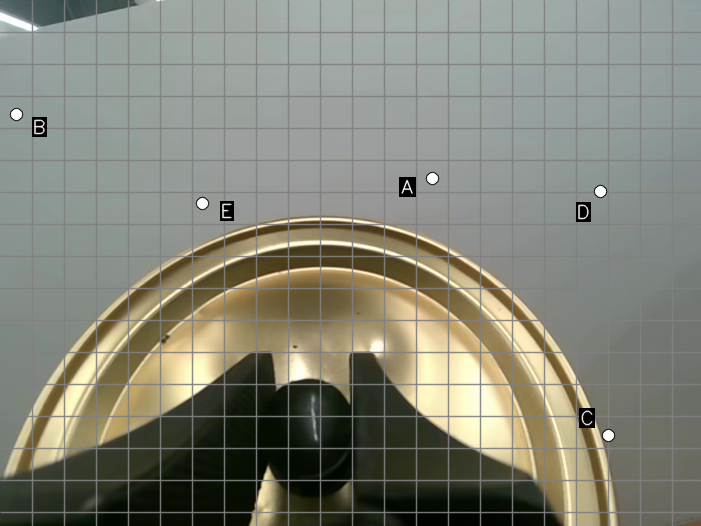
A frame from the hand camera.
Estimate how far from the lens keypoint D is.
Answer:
About 0.452 m.
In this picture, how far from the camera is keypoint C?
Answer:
The camera is 0.561 m from keypoint C.
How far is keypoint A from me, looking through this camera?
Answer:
0.427 m.
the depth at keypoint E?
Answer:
Roughly 0.414 m.
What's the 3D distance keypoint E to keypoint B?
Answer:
I'd say 0.175 m.
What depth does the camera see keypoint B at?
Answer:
About 0.378 m from the camera.
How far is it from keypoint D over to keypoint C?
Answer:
Looks like 0.334 m.
